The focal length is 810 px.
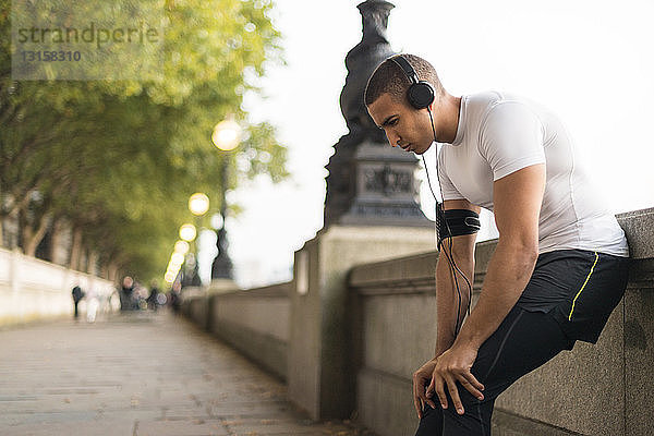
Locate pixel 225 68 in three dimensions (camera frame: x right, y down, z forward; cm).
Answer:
(-256, -376, 2023)

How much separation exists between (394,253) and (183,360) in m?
7.30

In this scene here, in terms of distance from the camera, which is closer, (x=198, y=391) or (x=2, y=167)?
(x=198, y=391)

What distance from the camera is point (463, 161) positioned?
108 inches

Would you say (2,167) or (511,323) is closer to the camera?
(511,323)

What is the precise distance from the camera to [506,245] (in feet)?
7.73

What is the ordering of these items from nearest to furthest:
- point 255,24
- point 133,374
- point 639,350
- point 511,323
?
point 511,323, point 639,350, point 133,374, point 255,24

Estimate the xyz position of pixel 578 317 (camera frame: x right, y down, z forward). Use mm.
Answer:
(741, 294, 2377)

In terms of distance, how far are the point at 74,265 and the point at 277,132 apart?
20038 millimetres

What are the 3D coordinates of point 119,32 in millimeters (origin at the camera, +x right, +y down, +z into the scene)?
(-3798, -3399, 14750)

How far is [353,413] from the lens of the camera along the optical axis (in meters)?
6.39

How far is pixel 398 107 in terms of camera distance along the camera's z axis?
2.66 m

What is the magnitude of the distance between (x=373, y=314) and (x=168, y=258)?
70.7 m

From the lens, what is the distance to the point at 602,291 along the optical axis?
8.09 ft

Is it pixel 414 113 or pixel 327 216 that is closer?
pixel 414 113

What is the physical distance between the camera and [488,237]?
4133 millimetres

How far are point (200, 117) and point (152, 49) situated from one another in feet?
21.5

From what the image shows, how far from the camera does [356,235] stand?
6.51 meters

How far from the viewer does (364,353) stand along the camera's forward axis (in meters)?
6.28

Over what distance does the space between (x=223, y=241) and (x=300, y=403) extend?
1505cm

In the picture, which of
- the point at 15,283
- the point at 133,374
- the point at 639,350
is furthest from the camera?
the point at 15,283

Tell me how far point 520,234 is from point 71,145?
2608 centimetres

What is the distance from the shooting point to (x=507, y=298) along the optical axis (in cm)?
235
